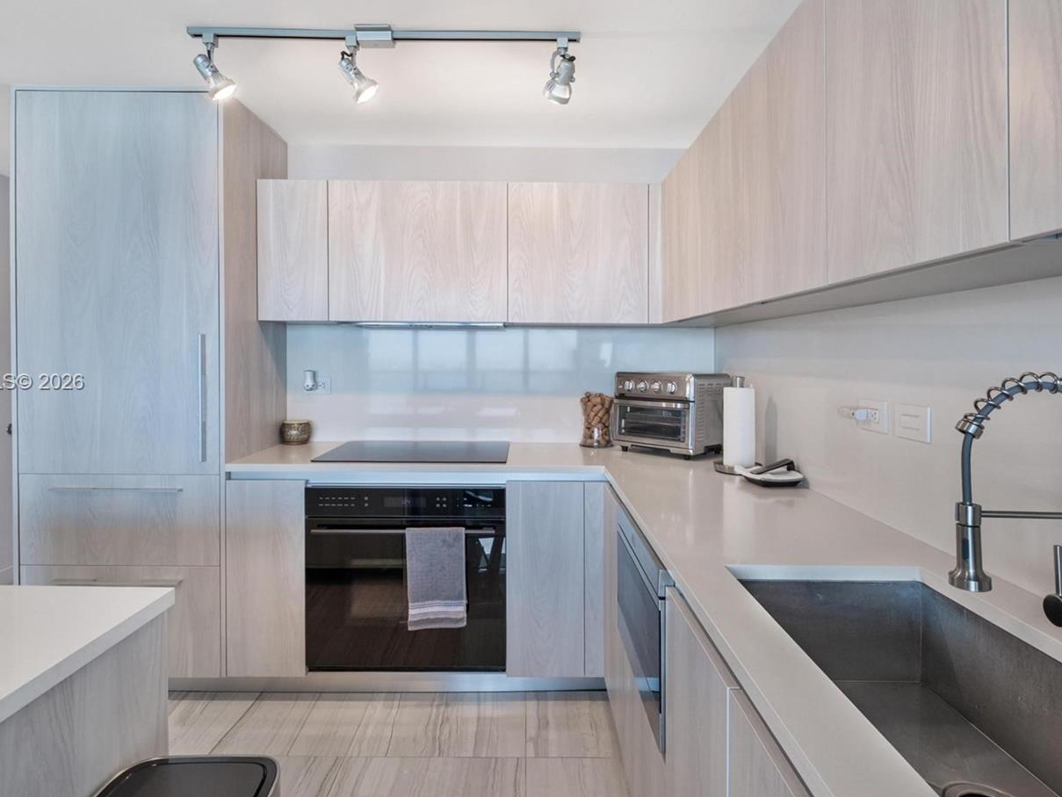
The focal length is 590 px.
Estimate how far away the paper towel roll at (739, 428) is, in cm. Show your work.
Edges: (739, 386), (739, 470)
True size: about 30.6 cm
Apparent size = 470 - 386 = 84 px
Depth = focal length * true size / apparent size = 590 * 30.6 / 84 = 214.9 cm
